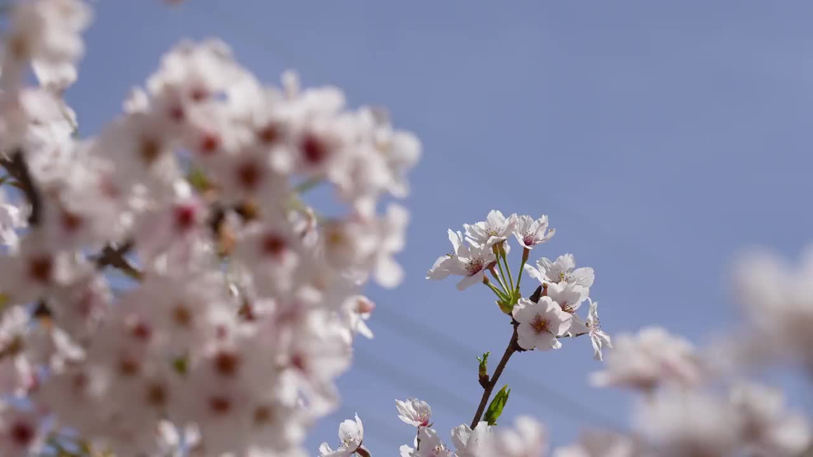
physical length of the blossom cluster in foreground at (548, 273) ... 11 cm.
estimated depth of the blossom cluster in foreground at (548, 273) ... 61 cm.
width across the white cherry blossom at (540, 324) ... 3 cm.
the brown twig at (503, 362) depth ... 58 cm.
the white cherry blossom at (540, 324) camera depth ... 59 cm.
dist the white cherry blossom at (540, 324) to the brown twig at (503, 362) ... 3 cm.
